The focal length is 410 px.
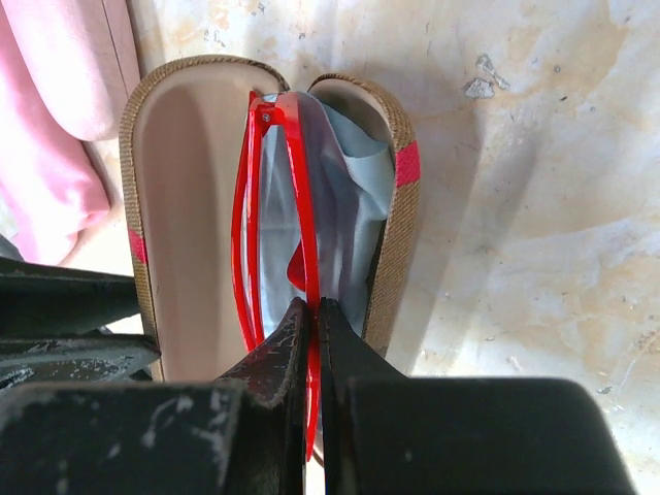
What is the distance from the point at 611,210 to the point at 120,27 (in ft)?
0.705

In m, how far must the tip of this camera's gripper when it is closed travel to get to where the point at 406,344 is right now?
0.044

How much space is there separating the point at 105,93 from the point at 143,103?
0.357 ft

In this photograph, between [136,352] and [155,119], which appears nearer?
[155,119]

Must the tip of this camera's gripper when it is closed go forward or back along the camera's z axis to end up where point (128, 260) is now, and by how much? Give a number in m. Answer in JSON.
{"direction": "forward", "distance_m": 0.149}

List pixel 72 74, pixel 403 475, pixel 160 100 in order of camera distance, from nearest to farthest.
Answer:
pixel 403 475 < pixel 160 100 < pixel 72 74

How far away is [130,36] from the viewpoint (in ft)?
0.636

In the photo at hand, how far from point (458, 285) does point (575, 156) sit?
0.056m

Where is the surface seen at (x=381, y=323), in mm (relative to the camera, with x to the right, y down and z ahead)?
(16, 23, 126)

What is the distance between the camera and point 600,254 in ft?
0.370

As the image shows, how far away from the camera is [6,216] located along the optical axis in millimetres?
364

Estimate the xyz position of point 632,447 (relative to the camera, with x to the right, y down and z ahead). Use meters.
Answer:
(0.096, 0.062, 0.126)

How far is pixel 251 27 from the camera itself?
15.7cm

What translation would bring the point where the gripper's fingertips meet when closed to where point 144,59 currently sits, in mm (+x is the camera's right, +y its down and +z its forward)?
(-90, -117, 54)

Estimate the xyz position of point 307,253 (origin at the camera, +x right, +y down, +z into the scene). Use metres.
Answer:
(-0.006, 0.001, 0.119)

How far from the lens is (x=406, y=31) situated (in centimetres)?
12.3

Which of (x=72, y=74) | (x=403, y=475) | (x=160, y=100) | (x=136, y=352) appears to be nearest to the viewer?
(x=403, y=475)

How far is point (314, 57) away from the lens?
0.145m

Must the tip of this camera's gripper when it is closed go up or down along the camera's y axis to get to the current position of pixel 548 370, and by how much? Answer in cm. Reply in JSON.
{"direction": "down", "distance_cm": 2.0}

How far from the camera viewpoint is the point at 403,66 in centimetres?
12.7

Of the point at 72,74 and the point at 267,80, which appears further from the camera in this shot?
the point at 72,74

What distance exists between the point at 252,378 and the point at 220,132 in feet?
0.264

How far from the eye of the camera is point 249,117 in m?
0.115

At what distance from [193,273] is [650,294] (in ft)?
0.454

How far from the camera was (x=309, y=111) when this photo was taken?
11.3cm

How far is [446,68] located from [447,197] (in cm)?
4.0
